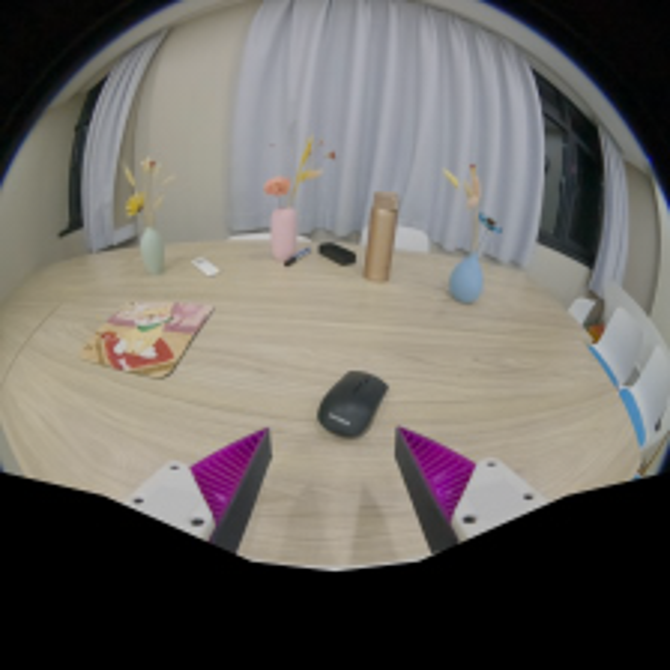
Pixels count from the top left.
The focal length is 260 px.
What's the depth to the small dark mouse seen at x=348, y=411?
271 mm
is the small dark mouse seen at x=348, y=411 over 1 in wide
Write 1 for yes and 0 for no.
1
